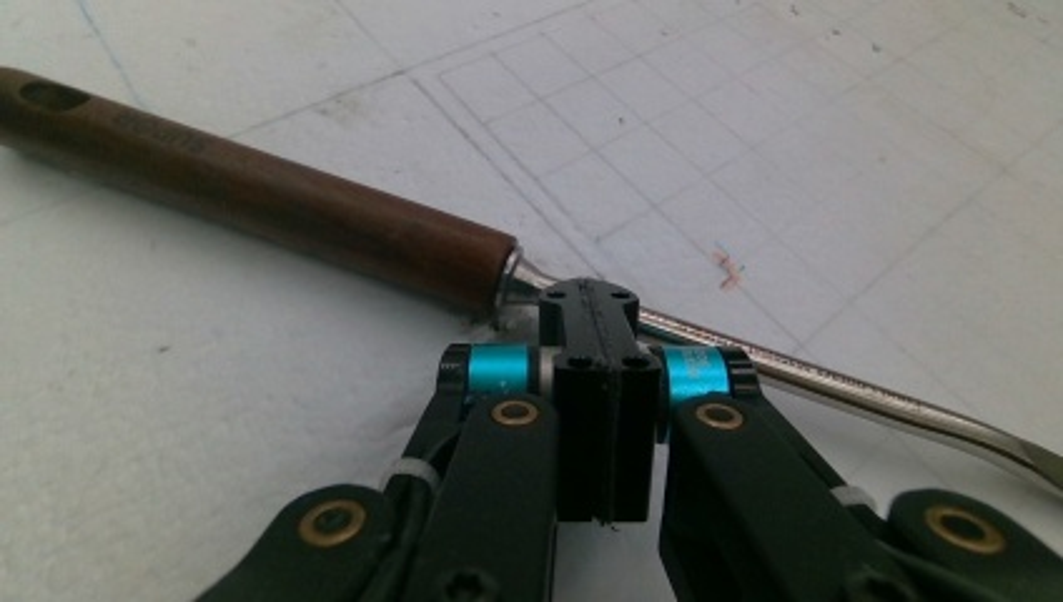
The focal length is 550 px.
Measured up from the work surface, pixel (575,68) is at 0 mm.
